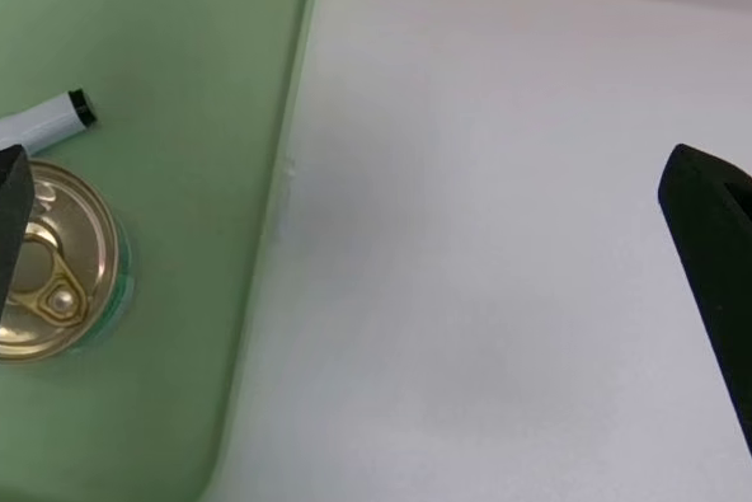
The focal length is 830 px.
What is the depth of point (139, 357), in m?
0.292
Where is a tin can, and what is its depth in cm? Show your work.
Position in the image: (70, 277)
Opposite edges: (54, 353), (89, 185)
Size in pixels = sqrt((89 - 54)^2 + (353 - 185)^2) = 172 px
Actual size ≈ 5.5 cm
Depth = focal length * actual size / size in pixels = 830 * 5.5 / 172 = 26.5 cm
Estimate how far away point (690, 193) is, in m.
0.109
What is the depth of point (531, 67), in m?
0.307
